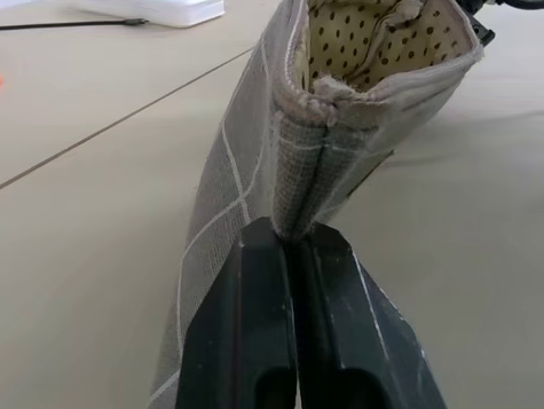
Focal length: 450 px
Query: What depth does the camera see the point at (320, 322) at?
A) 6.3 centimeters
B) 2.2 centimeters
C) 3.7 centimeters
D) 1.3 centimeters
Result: A
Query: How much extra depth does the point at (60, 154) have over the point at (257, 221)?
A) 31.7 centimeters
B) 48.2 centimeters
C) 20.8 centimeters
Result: C
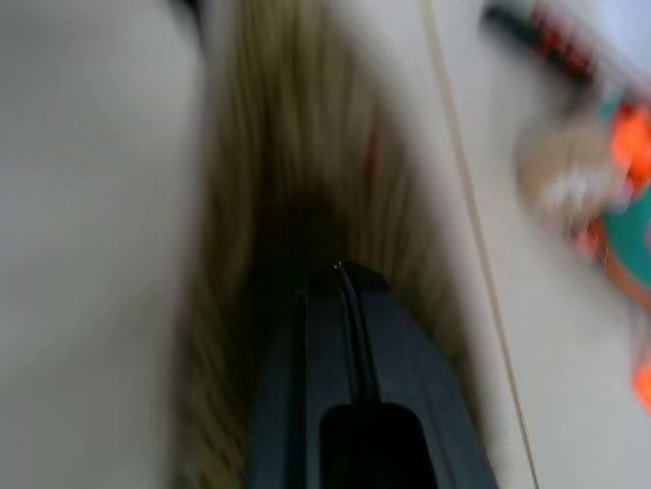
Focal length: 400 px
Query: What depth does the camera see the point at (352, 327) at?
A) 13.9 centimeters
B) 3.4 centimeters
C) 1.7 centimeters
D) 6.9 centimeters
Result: D
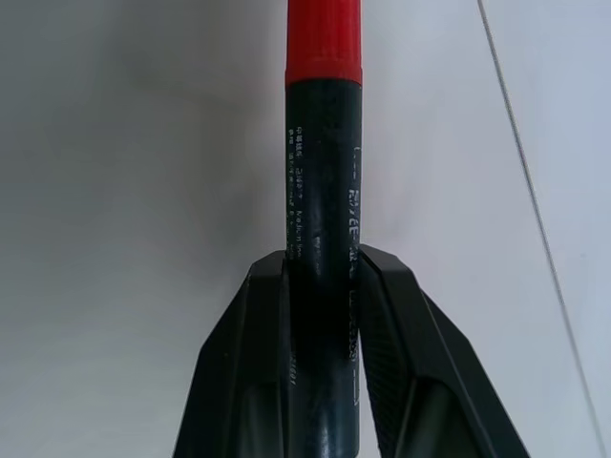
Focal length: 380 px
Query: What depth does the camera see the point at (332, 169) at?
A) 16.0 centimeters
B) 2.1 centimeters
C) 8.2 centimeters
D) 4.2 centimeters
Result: C
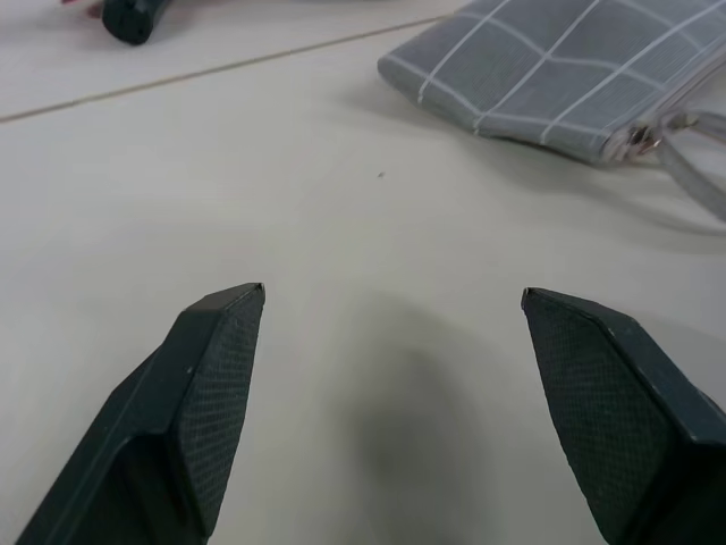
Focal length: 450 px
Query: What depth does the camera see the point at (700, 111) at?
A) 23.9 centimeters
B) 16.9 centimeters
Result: B
